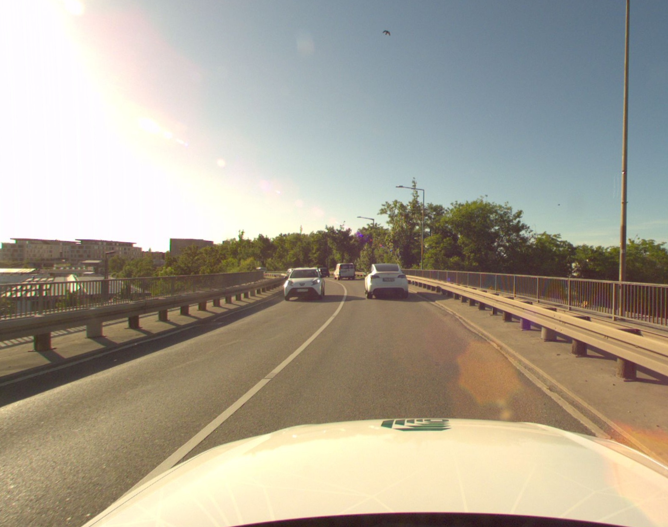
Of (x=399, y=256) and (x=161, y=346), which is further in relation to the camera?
(x=399, y=256)

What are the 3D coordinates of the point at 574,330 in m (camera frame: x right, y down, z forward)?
(3.41, 0.95, 5.32)

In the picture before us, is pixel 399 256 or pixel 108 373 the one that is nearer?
pixel 108 373

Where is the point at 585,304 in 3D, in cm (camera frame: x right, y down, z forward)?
(854, 140, 1268)

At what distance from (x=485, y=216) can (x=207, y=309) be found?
1187 inches

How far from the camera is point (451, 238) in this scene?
132 feet

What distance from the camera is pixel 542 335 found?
7180 millimetres

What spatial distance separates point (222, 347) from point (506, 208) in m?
36.3

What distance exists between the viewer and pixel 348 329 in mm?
10105

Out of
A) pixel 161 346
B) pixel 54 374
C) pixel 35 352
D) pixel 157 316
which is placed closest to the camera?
pixel 54 374

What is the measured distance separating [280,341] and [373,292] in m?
9.82

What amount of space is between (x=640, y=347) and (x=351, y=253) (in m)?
62.3

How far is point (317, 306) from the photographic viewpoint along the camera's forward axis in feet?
53.4

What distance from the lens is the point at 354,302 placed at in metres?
17.5

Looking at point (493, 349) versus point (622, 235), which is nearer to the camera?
point (493, 349)

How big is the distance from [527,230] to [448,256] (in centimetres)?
888

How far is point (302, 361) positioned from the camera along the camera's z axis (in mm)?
6887

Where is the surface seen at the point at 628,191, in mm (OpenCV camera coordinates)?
(7472, -1821, 9310)

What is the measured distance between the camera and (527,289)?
15.3 metres

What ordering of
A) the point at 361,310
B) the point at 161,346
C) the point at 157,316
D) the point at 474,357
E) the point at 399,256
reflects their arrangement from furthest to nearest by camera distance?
the point at 399,256 → the point at 361,310 → the point at 157,316 → the point at 161,346 → the point at 474,357

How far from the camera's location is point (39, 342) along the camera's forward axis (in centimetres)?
929

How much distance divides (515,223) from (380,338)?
34795mm

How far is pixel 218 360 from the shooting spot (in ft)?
24.2
